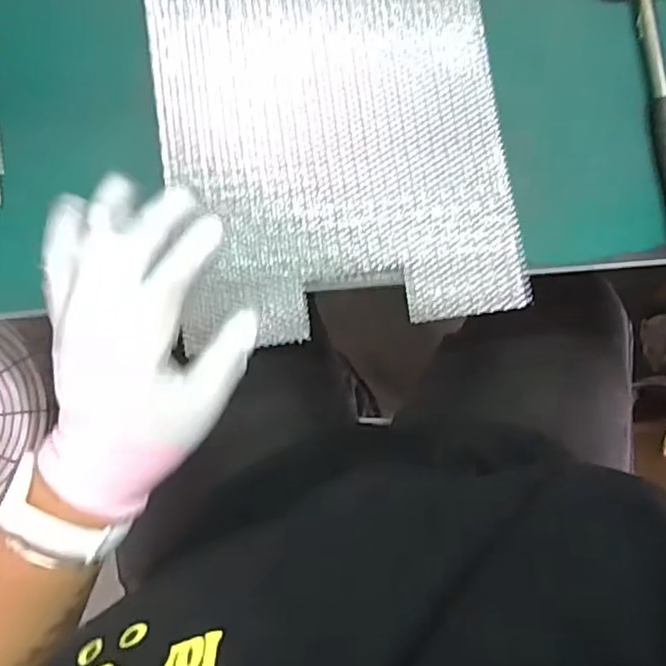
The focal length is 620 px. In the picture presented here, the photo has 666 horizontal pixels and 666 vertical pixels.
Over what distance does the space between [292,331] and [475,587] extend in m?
0.227

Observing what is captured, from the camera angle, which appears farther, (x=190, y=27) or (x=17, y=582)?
(x=190, y=27)

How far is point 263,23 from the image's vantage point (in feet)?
1.487

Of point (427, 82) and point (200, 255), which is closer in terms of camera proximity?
point (200, 255)

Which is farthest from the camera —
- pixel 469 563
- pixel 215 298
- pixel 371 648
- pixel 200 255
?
pixel 215 298

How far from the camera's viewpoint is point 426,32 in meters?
0.453

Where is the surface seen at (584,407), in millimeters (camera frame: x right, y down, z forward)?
(263, 76, 632)

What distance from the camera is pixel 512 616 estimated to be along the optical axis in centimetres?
25.5

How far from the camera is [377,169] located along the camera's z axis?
453 mm

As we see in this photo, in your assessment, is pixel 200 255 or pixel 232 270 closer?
pixel 200 255

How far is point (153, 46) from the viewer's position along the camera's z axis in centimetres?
44.6

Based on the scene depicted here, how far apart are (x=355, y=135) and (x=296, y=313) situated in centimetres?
13.9

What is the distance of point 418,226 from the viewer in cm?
45.2

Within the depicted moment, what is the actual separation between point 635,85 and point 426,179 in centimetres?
19.0

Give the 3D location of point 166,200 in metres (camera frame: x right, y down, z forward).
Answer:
(-0.083, -0.068, 0.316)

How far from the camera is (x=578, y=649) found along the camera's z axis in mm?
236

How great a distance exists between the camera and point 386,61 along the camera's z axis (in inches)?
17.85

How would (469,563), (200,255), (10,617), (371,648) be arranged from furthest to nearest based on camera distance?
(10,617), (200,255), (469,563), (371,648)

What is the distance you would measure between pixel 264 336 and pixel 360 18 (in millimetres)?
250

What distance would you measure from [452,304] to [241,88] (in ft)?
0.727

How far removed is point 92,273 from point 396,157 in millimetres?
239

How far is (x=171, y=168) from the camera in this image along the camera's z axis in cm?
44.0

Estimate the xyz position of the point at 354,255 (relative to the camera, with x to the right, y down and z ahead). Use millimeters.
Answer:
(16, -57, 451)
